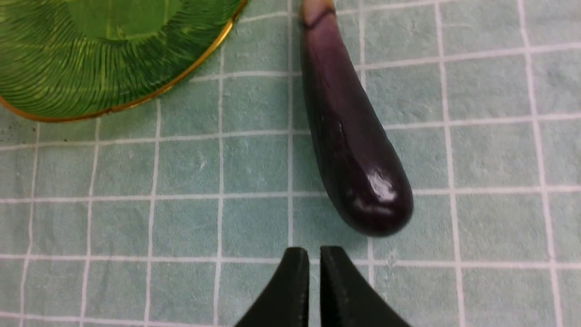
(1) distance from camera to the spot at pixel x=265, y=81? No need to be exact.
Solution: Approximately 276mm.
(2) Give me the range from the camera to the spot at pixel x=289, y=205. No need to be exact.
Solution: It's 259mm away.
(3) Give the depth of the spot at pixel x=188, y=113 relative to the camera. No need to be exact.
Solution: Somewhere near 285mm.
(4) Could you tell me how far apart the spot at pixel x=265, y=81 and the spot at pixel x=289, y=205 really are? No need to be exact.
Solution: About 85mm apart.
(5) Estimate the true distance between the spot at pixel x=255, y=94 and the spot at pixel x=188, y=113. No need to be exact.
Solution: Roughly 50mm.
